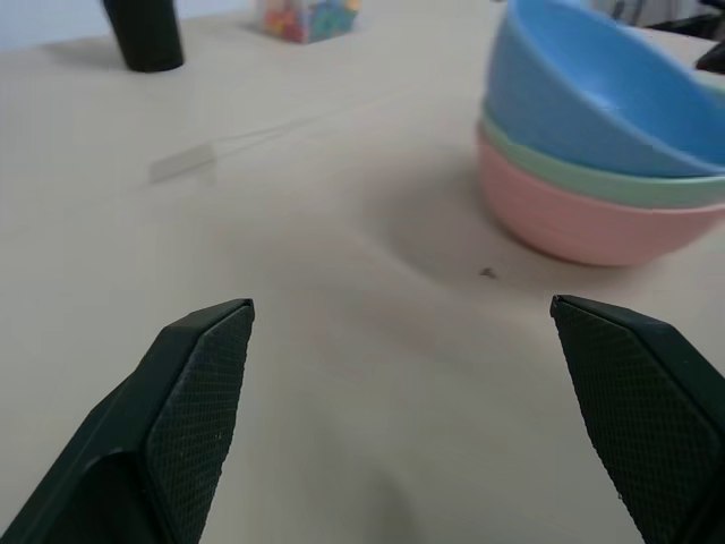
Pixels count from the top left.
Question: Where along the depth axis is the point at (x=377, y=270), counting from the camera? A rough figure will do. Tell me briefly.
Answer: Looks like 24 centimetres.

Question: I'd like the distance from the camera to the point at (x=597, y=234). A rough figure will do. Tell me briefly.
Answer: About 21 centimetres.

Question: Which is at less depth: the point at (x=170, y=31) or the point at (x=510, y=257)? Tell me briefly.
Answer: The point at (x=510, y=257).

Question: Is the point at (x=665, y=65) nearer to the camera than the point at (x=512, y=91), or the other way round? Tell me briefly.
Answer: The point at (x=512, y=91), I think.

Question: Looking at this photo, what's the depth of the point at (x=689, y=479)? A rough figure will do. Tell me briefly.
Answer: Close to 6 centimetres.

